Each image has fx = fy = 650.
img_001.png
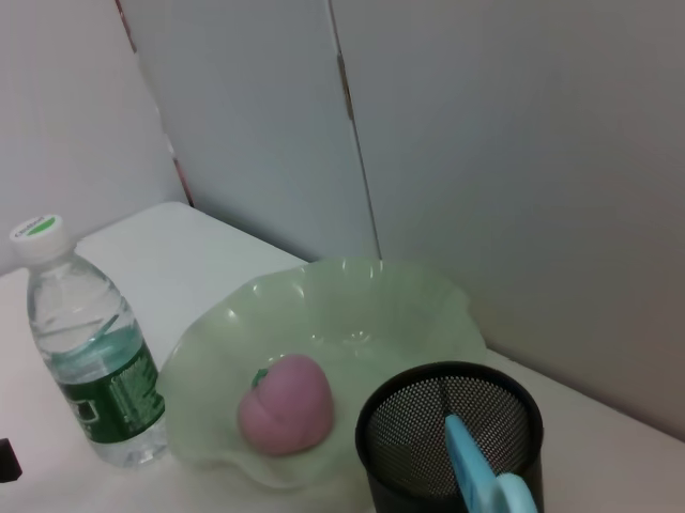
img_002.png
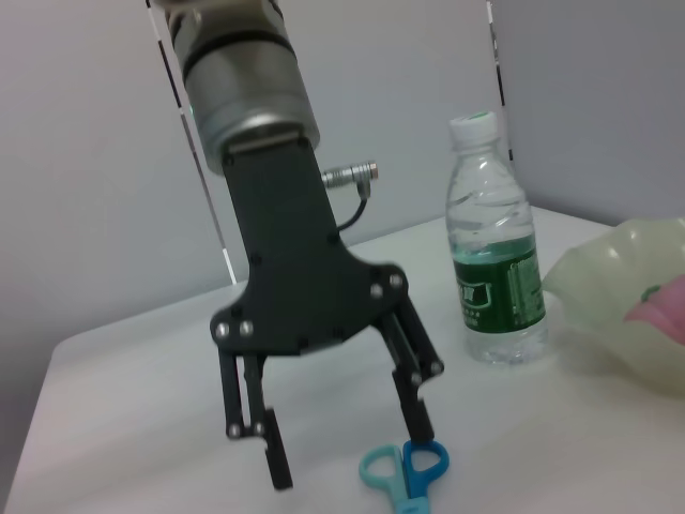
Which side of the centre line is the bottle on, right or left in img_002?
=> Right.
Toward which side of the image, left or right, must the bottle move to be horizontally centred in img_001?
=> Right.
